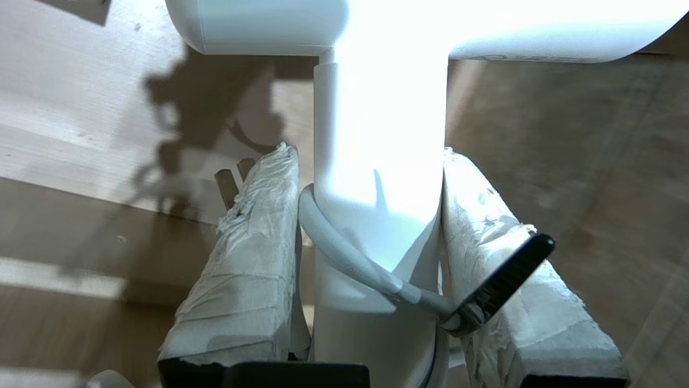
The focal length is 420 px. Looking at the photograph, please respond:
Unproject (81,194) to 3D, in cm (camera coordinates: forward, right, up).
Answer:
(37.0, -23.9, -0.1)

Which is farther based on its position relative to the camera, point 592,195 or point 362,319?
point 592,195

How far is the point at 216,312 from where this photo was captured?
0.239ft

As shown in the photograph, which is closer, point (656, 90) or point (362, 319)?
point (362, 319)

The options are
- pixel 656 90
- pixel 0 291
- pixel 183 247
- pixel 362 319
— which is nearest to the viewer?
pixel 362 319

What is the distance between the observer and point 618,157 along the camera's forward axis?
31.3cm

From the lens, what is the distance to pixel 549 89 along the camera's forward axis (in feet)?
1.252

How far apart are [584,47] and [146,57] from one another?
0.346 metres

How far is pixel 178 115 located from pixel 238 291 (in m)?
0.342

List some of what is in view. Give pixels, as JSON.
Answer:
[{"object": "handle", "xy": [380, 127]}]

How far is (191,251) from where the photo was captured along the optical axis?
1.203ft

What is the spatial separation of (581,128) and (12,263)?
17.04 inches

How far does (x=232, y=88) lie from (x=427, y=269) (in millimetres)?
327

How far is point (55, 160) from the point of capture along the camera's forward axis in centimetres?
35.3

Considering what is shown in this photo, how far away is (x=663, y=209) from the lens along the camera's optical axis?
0.280 meters

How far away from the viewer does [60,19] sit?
320mm

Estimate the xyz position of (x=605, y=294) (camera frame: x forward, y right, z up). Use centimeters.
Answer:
(30.1, 18.6, -7.1)

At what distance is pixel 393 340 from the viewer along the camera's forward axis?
0.108 metres
